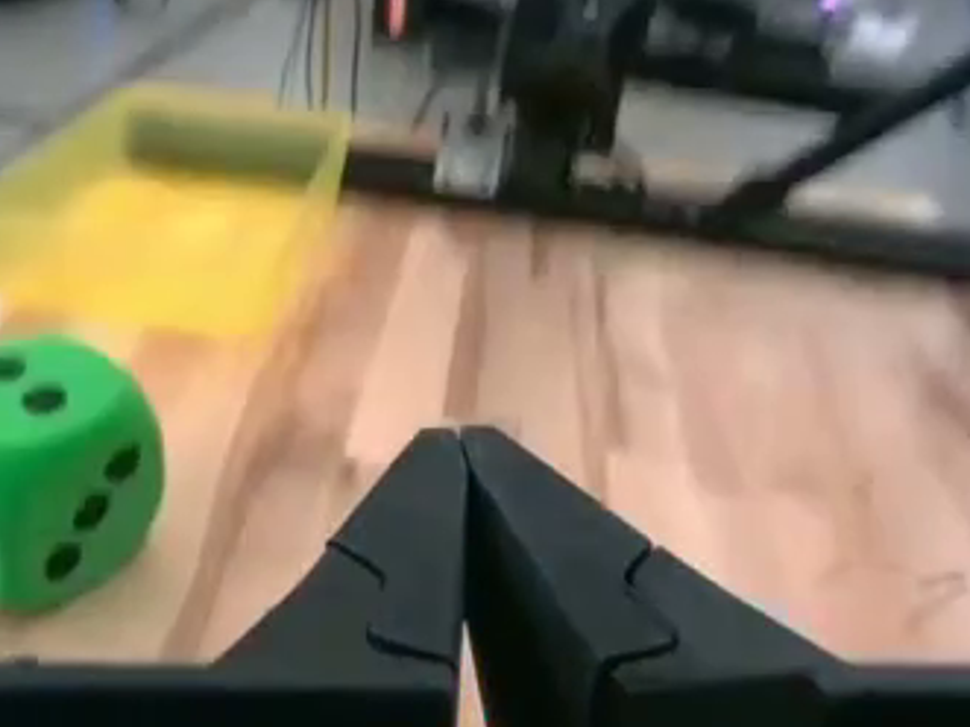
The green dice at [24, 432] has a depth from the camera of 34.2 cm.
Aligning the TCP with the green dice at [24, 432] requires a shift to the left.
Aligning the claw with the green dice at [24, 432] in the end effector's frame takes 13.7 cm to the left and 10.8 cm down.
